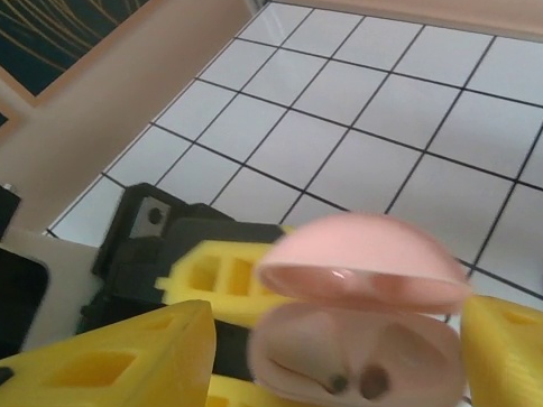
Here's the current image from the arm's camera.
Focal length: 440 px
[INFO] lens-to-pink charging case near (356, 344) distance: 9 cm
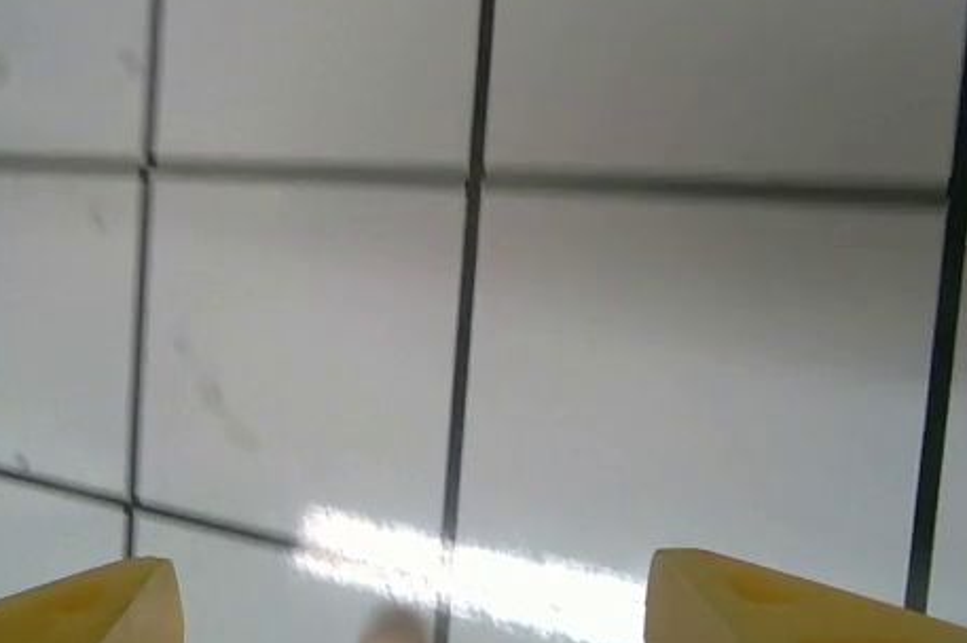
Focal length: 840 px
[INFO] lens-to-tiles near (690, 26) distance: 18 cm
